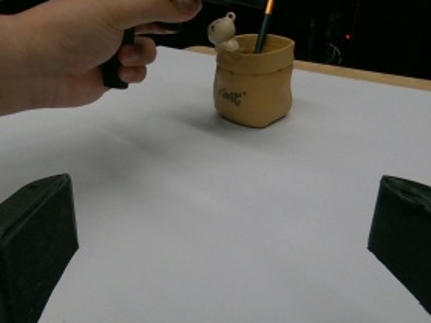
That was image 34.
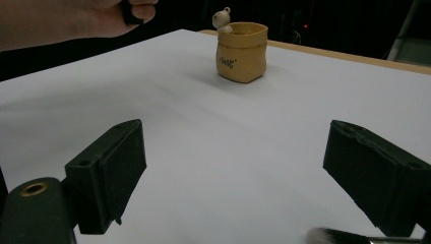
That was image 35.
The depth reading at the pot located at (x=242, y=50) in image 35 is 325 millimeters.
